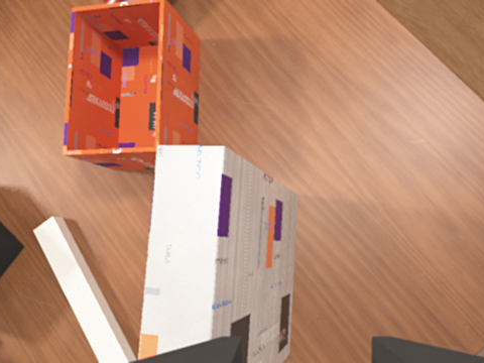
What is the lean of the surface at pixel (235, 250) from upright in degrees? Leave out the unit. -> 0
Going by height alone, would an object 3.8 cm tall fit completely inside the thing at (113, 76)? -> yes
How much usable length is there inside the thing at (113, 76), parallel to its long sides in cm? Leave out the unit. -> 12.6
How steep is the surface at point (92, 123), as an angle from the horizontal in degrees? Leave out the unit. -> 90
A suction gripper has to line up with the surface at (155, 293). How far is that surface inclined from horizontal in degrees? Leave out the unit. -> 0
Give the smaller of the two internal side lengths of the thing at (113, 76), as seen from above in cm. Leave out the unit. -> 8.2
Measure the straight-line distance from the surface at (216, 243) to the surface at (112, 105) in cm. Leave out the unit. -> 30.6
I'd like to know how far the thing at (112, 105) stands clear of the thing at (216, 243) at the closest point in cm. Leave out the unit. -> 6.9
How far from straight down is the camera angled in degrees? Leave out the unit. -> 18
